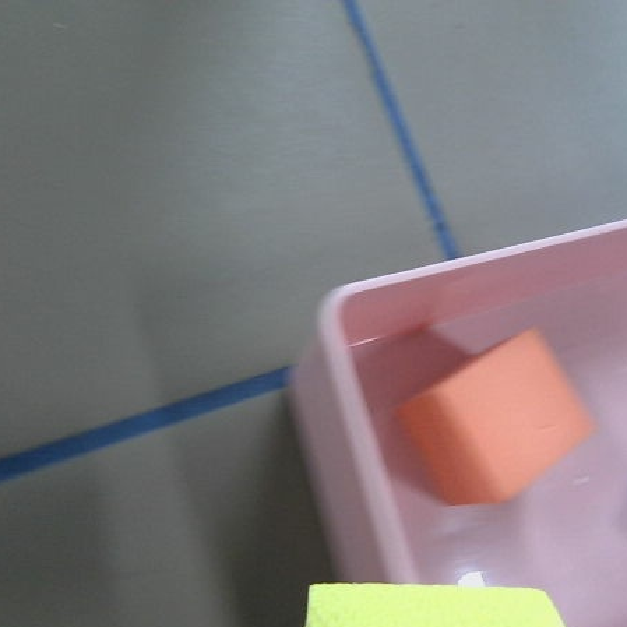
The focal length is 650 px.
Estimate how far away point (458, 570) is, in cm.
33.2
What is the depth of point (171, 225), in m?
0.34
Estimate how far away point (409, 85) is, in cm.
42.1
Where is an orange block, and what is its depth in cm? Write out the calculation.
Location: (507, 415)
Edges: (428, 467), (569, 381)
Size in pixels = √((569 - 428)² + (467 - 381)²) = 165 px
Actual size ≈ 8.2 cm
Depth = focal length · actual size / size in pixels = 650 · 8.2 / 165 = 32.3 cm
